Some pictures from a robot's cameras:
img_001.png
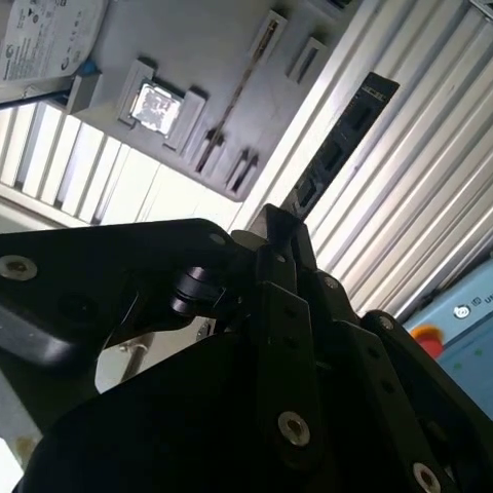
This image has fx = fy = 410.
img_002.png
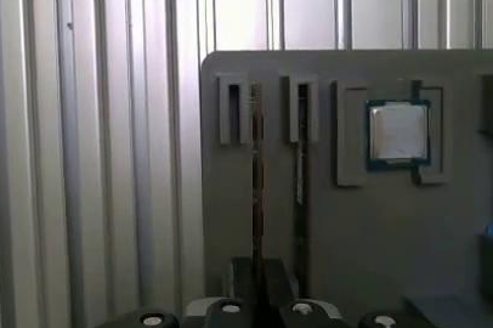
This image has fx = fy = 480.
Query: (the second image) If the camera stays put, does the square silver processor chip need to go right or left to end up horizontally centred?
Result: Left
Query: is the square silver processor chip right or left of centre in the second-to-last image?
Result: Left
